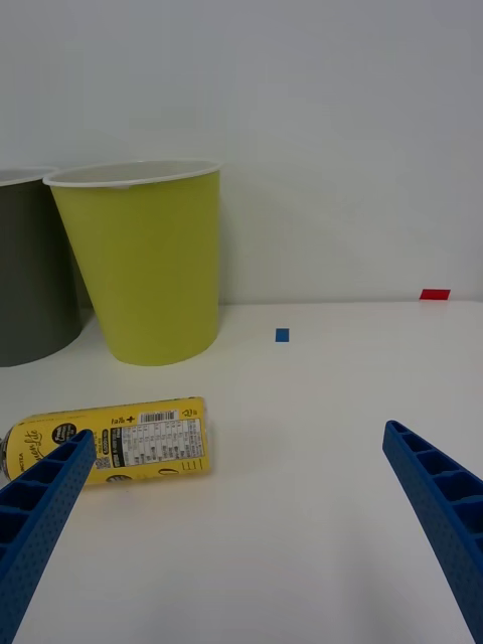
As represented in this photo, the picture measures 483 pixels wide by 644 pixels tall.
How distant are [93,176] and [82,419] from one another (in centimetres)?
35.1

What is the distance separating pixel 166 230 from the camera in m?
0.418

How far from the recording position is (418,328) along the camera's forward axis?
0.558 m

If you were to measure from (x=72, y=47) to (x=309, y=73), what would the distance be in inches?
11.88

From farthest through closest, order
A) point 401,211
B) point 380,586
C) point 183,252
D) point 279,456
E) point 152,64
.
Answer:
point 401,211 > point 152,64 > point 183,252 > point 279,456 > point 380,586

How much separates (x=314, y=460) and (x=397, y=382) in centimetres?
15.8

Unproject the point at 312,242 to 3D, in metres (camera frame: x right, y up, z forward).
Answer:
(0.115, 0.127, 0.605)

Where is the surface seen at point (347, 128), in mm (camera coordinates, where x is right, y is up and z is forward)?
(148, 265, 527)

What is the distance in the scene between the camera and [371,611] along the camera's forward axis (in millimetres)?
246

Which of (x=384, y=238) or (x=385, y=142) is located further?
(x=384, y=238)

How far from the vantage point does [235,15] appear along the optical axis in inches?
18.58

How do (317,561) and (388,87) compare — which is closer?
(317,561)

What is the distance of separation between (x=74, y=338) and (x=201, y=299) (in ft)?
0.702

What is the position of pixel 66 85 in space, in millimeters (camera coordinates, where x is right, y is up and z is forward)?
(-225, 318, 517)

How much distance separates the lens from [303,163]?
55.1 centimetres

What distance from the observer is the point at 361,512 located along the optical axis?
12.11 inches

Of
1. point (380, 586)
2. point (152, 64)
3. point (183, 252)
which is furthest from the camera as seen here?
point (152, 64)

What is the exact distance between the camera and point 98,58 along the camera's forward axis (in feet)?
1.640

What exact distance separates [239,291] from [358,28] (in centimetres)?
37.9

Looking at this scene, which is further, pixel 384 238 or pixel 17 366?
pixel 384 238

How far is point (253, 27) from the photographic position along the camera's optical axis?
1.564 ft

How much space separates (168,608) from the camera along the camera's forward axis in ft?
0.831

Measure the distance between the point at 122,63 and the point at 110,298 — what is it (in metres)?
0.307
